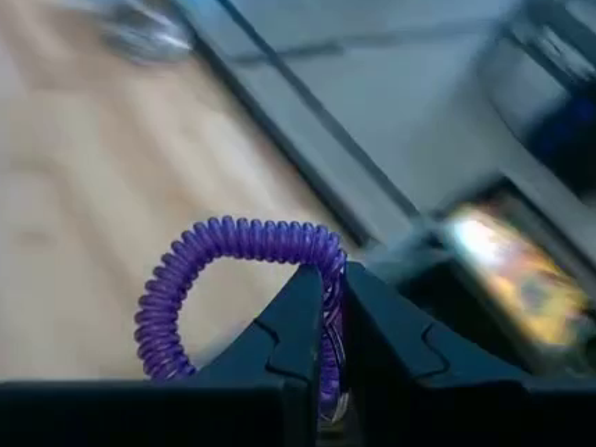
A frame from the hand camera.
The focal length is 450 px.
Relative to the camera, is the surface at 295,171 nearer than the surface at 499,136? Write 1 for yes and 0 for no.
1
Distance of the surface at 460,175 from the lens?
I'd say 223 cm.
Please report the distance between the lens and the surface at 271,11.
Roughly 236 cm.
Measure how far the surface at 186,342 and the surface at 222,289 are from each other.
Best guess: 6 cm.
If you stretched a string from the surface at 349,136 straight to the surface at 271,11, how long would it be?
I get 86 cm.
From the camera, how far is the surface at 349,136?
Its depth is about 207 cm.
What's the camera's distance to the surface at 222,289?
44 cm or so.
